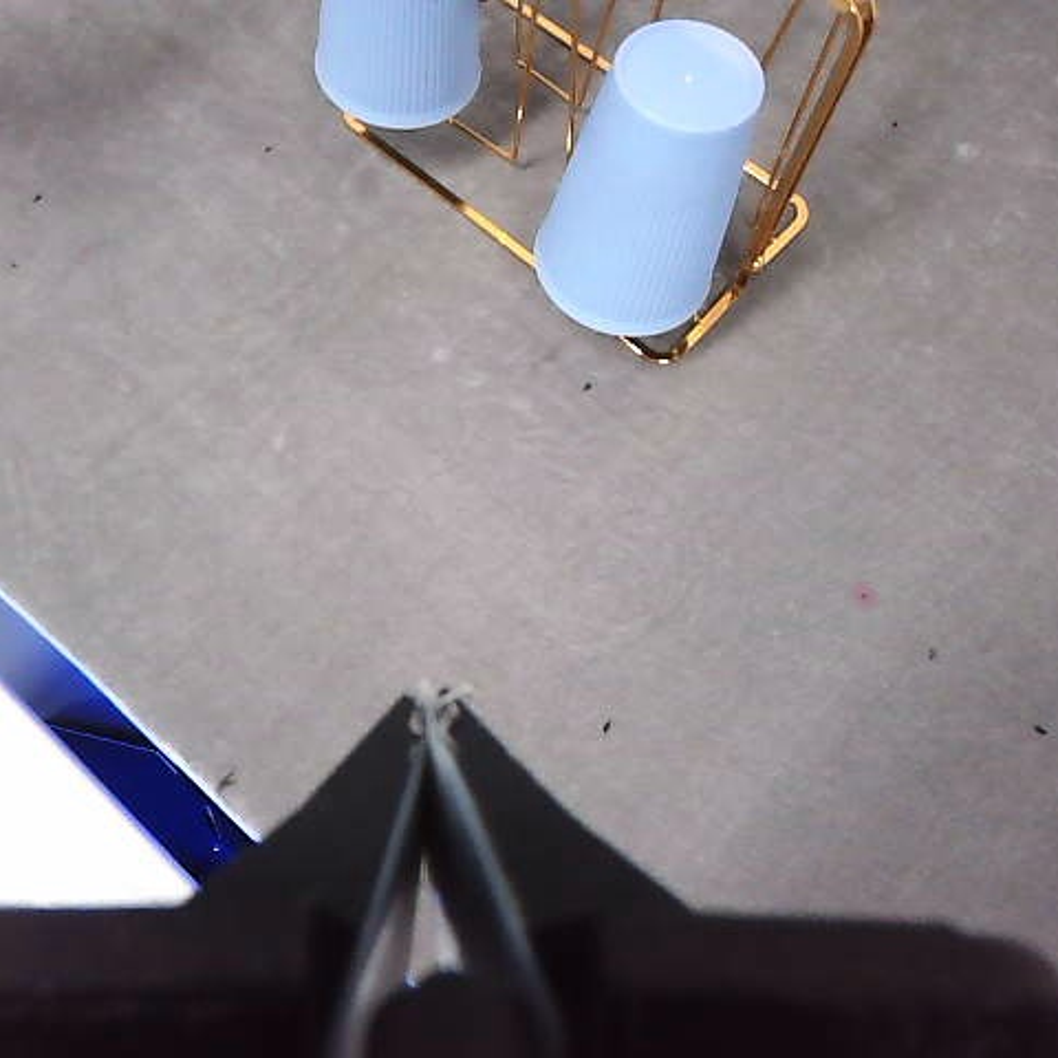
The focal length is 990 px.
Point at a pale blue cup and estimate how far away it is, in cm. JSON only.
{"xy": [629, 241], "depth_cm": 40.3}
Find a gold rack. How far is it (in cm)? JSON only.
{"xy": [781, 210], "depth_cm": 45.3}
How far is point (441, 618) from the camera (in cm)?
44.2
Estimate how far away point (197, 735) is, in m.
0.421
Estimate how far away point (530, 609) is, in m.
0.445
